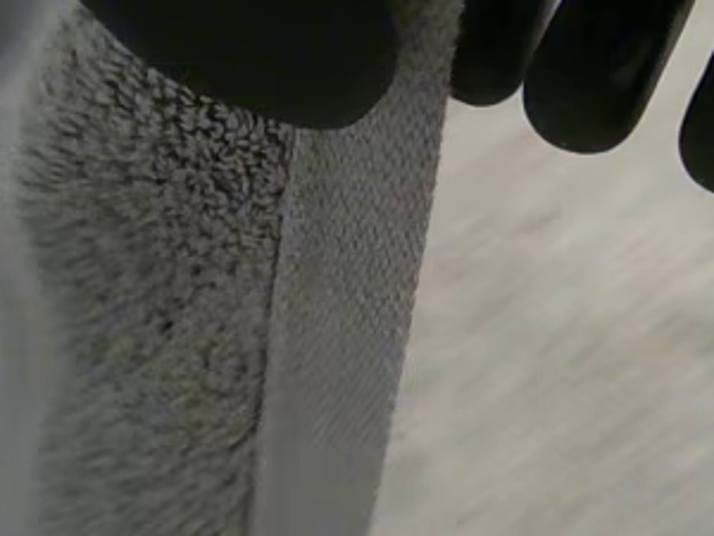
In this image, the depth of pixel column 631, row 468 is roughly 525 mm.
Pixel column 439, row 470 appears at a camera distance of 547 mm.
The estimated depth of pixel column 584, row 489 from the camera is 527 mm.
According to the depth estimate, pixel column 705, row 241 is 556 mm from the camera.
